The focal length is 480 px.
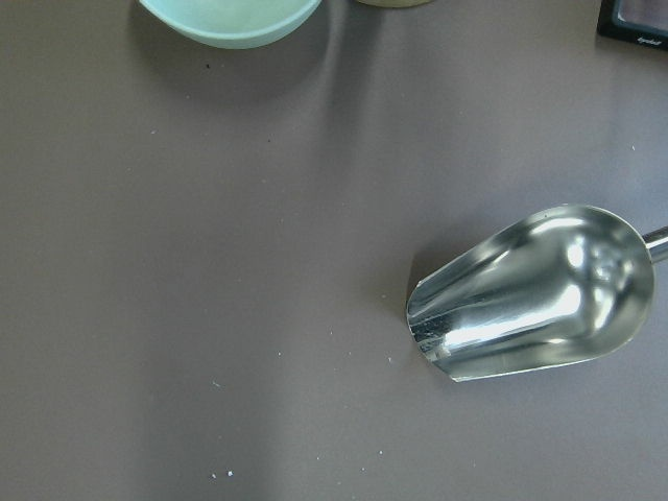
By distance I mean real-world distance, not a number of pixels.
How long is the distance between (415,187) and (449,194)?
0.023m

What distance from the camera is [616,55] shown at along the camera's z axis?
335mm

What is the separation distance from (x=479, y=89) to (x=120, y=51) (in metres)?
0.245

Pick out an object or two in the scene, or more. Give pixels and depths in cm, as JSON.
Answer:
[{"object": "metal scoop", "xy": [538, 293], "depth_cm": 30.6}]

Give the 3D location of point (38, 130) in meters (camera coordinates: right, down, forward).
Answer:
(-0.198, -0.079, 0.321)

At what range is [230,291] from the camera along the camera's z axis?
32.3 centimetres

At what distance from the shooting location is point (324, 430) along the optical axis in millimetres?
324

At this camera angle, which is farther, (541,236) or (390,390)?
(390,390)

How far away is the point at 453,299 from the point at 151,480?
0.233 meters

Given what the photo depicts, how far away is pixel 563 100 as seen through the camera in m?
0.333

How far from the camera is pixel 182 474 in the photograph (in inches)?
12.62

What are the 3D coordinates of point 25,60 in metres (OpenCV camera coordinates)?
(-0.208, -0.127, 0.322)

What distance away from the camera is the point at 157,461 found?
1.050 feet

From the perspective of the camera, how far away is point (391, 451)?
0.325 meters

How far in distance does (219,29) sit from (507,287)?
9.85 inches

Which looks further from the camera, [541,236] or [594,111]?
[594,111]

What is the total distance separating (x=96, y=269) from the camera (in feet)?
1.052

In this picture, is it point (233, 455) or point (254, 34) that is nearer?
point (254, 34)
